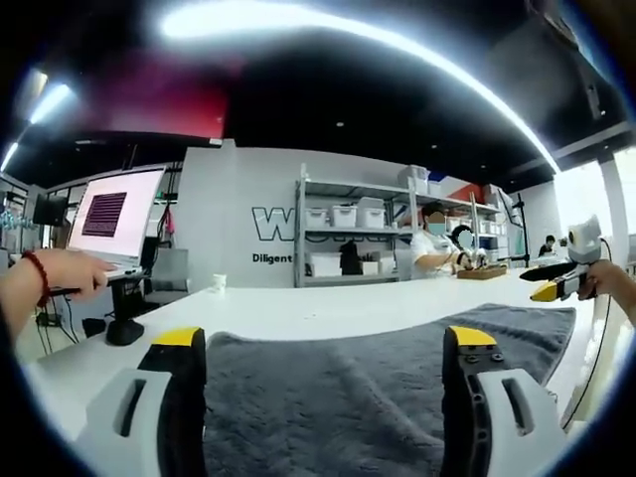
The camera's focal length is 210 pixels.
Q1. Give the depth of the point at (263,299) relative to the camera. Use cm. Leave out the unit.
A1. 78.7

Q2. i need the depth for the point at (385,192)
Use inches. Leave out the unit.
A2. 110.3

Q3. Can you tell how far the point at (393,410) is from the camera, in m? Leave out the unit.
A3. 0.146

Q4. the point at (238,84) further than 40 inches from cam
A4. No.

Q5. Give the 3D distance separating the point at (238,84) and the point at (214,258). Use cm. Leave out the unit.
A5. 242.1

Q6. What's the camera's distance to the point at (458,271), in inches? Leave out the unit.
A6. 48.7

